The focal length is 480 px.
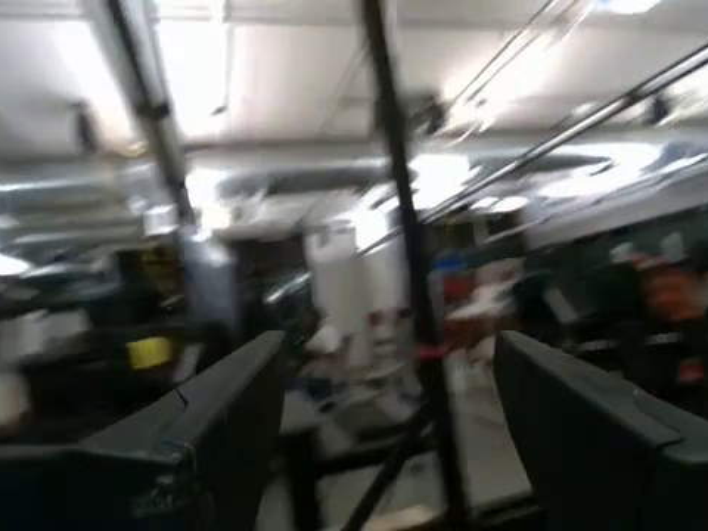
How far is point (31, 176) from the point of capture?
2.531 metres

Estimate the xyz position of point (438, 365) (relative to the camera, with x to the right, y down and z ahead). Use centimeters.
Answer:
(12.1, 14.3, 68.2)

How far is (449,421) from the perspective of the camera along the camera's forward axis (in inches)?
28.19

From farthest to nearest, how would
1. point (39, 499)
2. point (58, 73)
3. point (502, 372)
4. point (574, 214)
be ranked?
point (574, 214), point (58, 73), point (502, 372), point (39, 499)

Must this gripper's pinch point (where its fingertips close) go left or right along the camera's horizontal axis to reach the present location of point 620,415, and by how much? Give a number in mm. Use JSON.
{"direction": "right", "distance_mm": 27}

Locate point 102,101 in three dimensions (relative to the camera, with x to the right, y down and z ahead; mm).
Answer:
(-1255, -820, 2377)

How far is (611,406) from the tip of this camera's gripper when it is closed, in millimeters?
49

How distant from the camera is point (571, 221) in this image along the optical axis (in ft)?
12.660

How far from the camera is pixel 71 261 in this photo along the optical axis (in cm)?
308.5

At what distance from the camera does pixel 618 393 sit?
7.3 cm

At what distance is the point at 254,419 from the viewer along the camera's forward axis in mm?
79

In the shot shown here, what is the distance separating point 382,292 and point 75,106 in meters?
2.311

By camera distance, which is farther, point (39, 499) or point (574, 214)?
point (574, 214)

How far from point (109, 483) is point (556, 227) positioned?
4.232 meters

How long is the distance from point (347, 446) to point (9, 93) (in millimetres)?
2297

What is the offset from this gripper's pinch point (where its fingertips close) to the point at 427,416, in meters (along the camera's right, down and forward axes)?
(0.100, 0.208, 0.608)

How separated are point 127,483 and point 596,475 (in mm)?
64

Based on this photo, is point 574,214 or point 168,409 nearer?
point 168,409

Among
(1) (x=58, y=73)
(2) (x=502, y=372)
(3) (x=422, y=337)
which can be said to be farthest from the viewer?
(1) (x=58, y=73)

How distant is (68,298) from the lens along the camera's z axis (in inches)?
118.70

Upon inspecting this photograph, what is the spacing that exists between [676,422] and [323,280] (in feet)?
11.965

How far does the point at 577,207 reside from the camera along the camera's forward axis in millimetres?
3846

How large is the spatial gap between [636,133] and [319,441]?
3.320 metres

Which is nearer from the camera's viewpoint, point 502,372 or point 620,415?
point 620,415

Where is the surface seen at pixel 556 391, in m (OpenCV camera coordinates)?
(0.034, 0.021, 0.081)

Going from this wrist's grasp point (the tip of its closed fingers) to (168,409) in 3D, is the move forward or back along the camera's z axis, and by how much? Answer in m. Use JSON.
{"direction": "back", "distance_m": 0.041}

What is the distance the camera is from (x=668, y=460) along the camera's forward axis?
5.7cm
